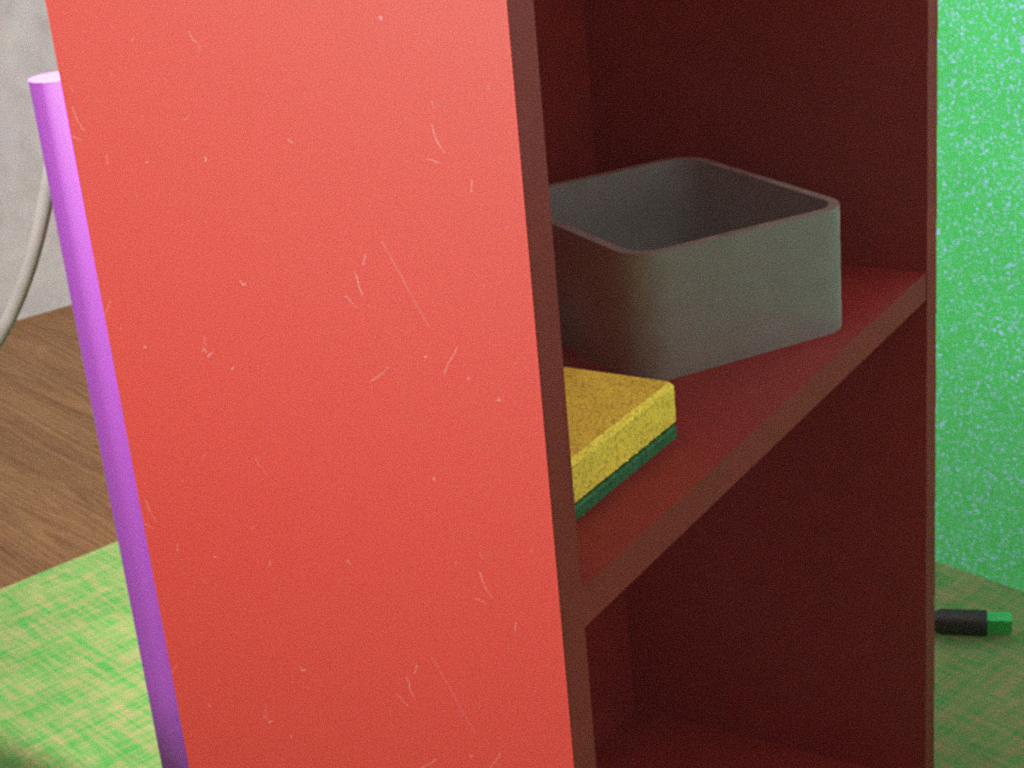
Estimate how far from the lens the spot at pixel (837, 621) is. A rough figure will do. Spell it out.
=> nine hundred twenty-five millimetres
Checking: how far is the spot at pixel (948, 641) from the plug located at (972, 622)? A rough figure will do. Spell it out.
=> twenty millimetres
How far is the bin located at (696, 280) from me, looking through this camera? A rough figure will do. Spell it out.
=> seven hundred eleven millimetres
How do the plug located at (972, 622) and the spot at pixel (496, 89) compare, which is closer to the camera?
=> the spot at pixel (496, 89)
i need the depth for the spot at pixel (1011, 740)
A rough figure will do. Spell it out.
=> nine hundred eighty-six millimetres
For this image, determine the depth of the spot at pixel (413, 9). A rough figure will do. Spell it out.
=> four hundred eighty-seven millimetres
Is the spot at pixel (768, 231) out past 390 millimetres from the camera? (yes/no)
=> yes
